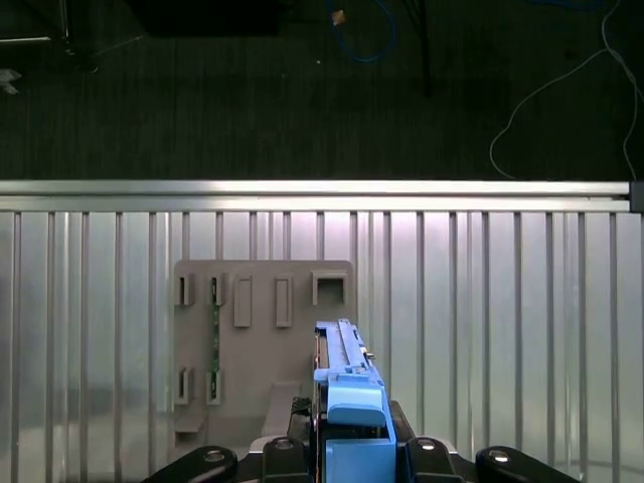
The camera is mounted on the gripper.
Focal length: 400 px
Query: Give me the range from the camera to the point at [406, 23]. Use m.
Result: It's roughly 1.319 meters from the lens.
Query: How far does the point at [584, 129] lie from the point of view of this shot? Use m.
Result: Estimated at 1.329 meters.
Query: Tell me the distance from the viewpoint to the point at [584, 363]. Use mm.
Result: It's 480 millimeters away.
